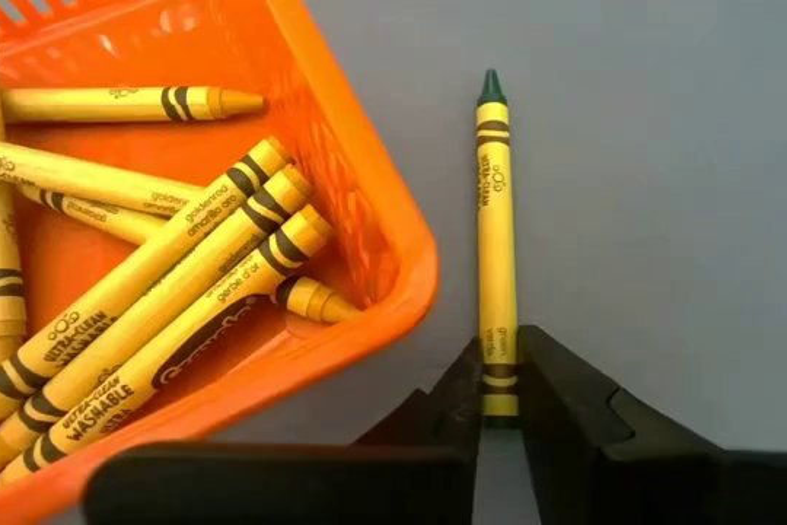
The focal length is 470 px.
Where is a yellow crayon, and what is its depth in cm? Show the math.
Location: (198, 102)
Edges: (5, 106), (263, 102)
Span in pixels = √((263 − 5)² + (106 − 102)²) = 258 px
Real span ≈ 6.3 cm
Depth = focal length × real span / span in pixels = 470 × 6.3 / 258 = 11.5 cm
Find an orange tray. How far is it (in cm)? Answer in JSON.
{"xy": [241, 44], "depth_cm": 12.5}
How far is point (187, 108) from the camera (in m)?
0.12
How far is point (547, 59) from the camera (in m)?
0.13
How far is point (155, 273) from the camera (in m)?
0.10
